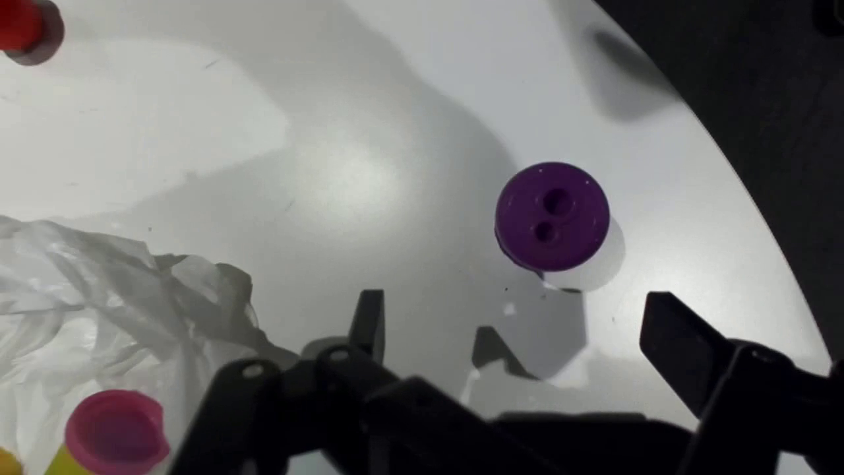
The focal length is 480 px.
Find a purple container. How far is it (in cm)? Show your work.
Position in the image: (552, 210)
Opposite edges: (496, 217), (609, 217)
Apparent size = 609 - 496 = 113 px
True size: about 4.4 cm
Distance from the camera = focal length * true size / apparent size = 480 * 4.4 / 113 = 18.7 cm
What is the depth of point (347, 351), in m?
0.116
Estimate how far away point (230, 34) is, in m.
0.279
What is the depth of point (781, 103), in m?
0.980
